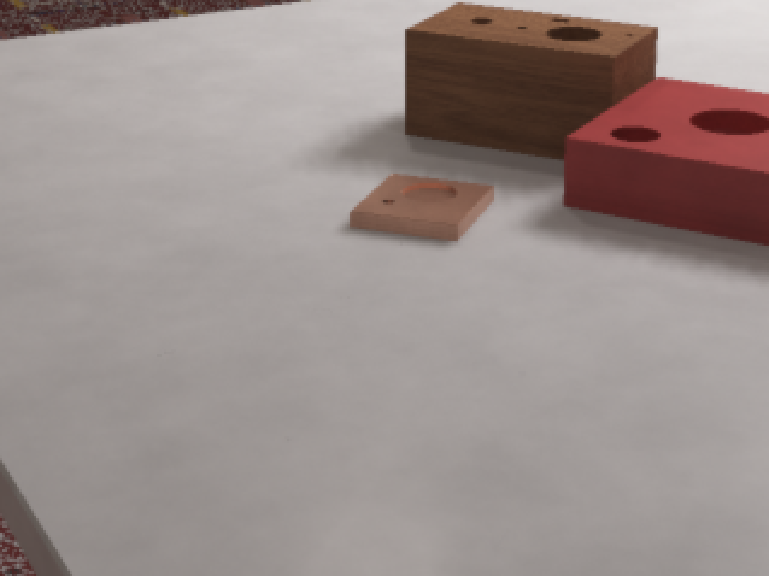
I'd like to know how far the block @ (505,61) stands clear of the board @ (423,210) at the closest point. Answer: Approx. 0.09 m.
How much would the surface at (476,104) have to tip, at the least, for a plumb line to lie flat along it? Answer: Approx. 0°.
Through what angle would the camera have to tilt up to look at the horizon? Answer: Approx. 24°.
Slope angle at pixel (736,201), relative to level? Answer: Approx. 90°.
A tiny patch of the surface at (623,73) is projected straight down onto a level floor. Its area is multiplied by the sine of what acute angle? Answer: Approx. 0°.
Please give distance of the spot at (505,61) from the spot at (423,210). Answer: Approx. 0.16 m.
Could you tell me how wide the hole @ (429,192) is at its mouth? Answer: Approx. 0.03 m.
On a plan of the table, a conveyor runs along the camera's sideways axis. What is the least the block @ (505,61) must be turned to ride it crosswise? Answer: Approx. 62°.
